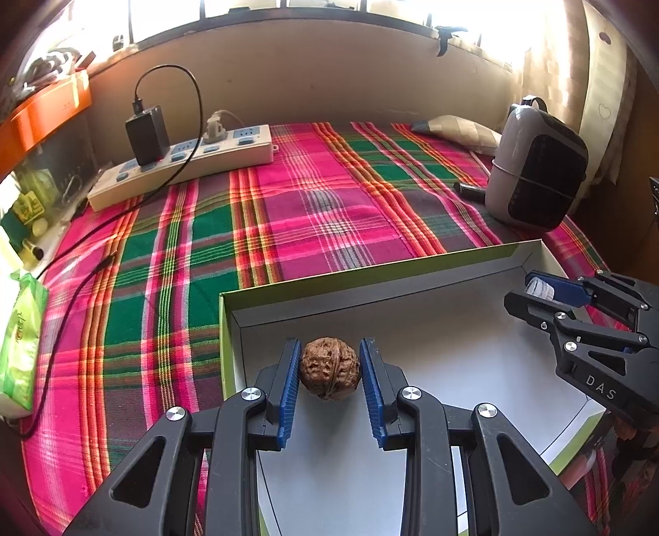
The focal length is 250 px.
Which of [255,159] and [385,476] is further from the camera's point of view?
[255,159]

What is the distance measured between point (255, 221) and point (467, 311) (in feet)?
0.573

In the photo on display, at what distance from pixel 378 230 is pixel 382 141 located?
8.21 inches

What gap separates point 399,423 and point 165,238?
218 millimetres

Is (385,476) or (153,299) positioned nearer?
(385,476)

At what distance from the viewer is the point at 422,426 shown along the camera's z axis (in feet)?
0.203

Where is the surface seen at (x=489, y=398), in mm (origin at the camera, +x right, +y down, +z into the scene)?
(96, 71, 120)

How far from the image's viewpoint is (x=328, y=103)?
1.275ft

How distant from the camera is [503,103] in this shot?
16.04 inches

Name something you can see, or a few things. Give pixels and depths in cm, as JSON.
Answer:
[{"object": "plaid cloth", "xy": [288, 215], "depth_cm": 20.4}, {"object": "shallow white box", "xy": [412, 268], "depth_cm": 13.9}, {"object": "brown walnut", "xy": [330, 368], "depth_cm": 10.4}]

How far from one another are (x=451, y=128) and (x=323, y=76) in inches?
9.48

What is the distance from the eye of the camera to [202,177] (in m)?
0.246

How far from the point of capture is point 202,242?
0.183 m

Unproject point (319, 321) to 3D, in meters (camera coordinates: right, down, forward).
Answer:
(-0.006, 0.024, 0.146)

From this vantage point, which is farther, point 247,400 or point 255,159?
point 255,159

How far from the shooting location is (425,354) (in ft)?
0.448

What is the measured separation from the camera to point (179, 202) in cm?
21.9

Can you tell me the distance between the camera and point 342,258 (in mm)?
179
